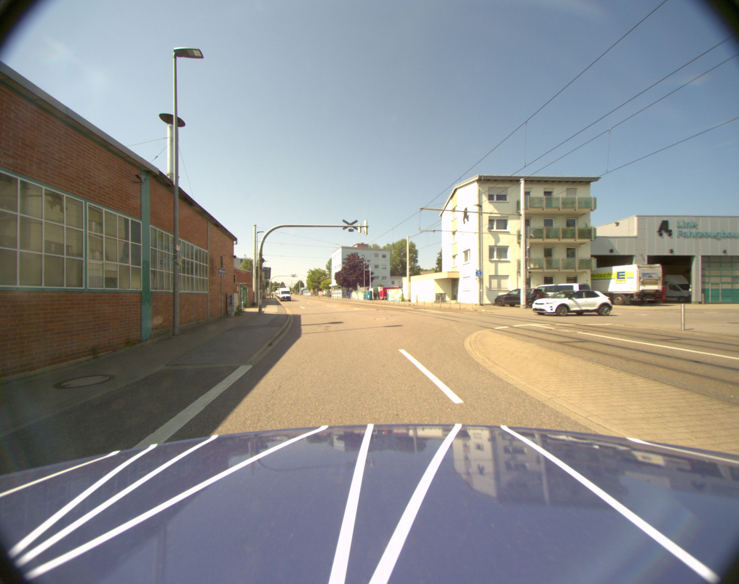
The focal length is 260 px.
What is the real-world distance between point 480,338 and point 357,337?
13.5 feet

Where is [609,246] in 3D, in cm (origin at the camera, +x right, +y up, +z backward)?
(2300, 468, -2499)

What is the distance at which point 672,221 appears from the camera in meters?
25.1

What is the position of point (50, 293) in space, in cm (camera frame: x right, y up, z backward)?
(-666, 3, -539)

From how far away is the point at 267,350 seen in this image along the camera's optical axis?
7.61 meters

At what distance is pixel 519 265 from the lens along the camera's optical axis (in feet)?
79.4

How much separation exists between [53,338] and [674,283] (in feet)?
153

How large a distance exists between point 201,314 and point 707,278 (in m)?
43.2

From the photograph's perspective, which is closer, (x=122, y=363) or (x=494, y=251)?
(x=122, y=363)

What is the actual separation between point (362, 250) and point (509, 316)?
61.7 metres

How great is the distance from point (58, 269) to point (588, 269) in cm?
3171

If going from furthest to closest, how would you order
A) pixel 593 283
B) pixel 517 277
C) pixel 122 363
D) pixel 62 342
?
pixel 593 283, pixel 517 277, pixel 122 363, pixel 62 342

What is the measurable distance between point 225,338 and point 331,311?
13.8m

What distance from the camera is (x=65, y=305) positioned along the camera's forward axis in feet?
17.7

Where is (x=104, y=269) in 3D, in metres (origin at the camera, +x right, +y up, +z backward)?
(-6.45, 0.62, -6.28)

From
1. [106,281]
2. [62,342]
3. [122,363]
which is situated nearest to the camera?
[62,342]

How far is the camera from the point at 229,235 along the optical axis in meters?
15.7

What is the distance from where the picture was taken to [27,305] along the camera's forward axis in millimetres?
4760

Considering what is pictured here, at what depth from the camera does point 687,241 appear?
25239 millimetres

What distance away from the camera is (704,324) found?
12.0 metres

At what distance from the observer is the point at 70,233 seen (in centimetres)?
581

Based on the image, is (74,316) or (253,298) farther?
(253,298)

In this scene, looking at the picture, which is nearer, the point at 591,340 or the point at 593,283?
the point at 591,340
